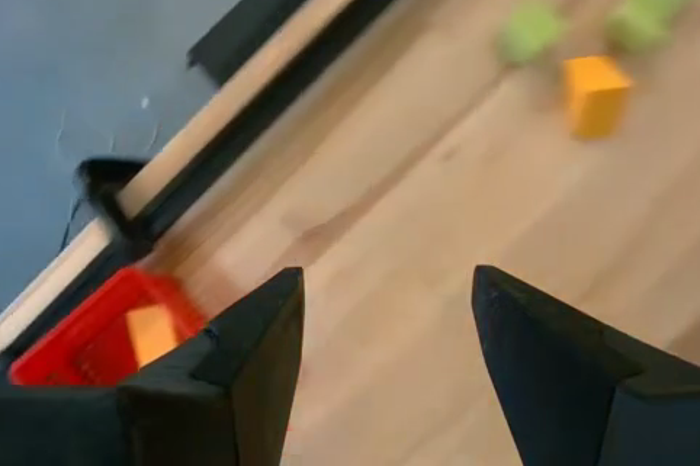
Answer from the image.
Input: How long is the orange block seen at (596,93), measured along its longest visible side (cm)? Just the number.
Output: 5.6
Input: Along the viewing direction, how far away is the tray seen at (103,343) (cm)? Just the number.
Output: 35.4
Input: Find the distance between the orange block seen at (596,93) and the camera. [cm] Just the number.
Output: 30.8
